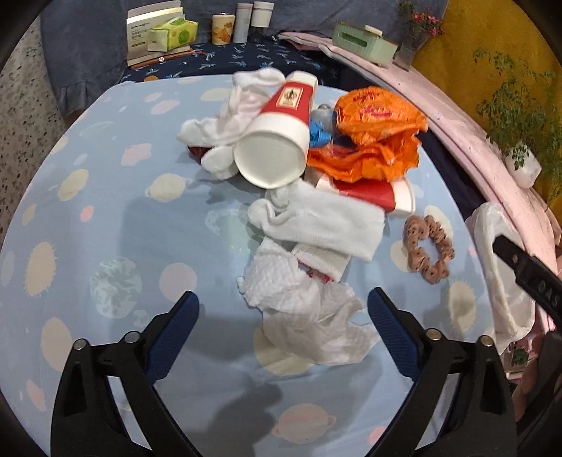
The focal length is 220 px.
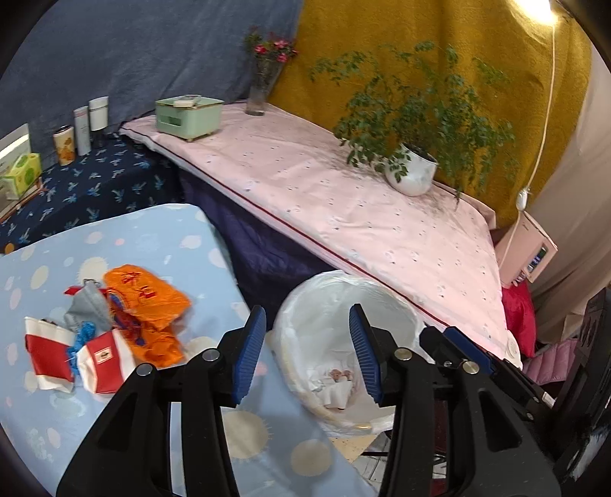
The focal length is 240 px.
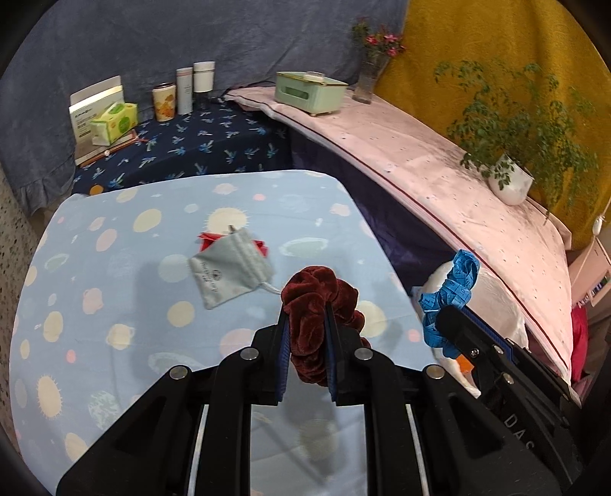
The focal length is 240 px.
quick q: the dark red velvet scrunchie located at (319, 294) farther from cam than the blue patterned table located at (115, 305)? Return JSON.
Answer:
{"result": false}
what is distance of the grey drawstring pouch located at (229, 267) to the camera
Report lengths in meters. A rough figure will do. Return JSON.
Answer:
{"result_m": 0.27}
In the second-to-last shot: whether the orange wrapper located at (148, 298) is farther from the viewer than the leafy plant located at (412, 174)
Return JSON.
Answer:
{"result": false}
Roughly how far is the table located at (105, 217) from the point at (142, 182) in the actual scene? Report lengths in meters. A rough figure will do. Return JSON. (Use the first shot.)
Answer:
{"result_m": 0.05}
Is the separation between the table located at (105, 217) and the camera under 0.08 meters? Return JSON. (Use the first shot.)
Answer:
{"result": false}
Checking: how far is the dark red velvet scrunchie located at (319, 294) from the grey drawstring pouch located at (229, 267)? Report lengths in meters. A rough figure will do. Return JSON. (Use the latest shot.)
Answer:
{"result_m": 0.19}
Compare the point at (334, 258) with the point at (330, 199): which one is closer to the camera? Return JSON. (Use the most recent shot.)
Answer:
{"result": "point at (334, 258)"}
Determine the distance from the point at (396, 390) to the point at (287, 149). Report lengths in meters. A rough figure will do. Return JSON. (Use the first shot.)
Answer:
{"result_m": 0.20}
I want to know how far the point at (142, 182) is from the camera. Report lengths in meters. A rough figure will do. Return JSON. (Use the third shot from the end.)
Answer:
{"result_m": 0.18}
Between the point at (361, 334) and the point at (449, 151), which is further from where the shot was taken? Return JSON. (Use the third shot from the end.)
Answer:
{"result": "point at (449, 151)"}
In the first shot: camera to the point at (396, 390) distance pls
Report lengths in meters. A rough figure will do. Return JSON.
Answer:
{"result_m": 0.12}
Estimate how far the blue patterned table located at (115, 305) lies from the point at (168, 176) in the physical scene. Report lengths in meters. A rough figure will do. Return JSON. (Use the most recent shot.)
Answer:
{"result_m": 0.42}
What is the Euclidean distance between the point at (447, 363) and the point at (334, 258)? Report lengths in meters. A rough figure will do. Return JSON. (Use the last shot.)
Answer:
{"result_m": 0.22}
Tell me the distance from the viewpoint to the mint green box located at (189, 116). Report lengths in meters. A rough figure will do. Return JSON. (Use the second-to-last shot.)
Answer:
{"result_m": 0.51}
